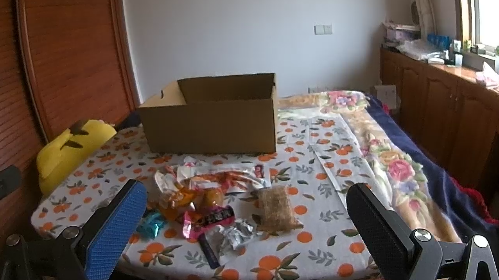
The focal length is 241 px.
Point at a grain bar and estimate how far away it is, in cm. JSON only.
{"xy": [276, 206], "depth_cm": 32.9}
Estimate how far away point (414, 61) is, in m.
1.486
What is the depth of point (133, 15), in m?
2.143
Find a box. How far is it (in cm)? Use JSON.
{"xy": [214, 116], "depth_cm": 48.7}
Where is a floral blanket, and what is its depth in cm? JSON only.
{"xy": [402, 167], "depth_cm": 75.6}
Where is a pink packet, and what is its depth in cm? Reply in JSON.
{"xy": [210, 220], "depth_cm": 32.7}
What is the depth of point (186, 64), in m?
2.304
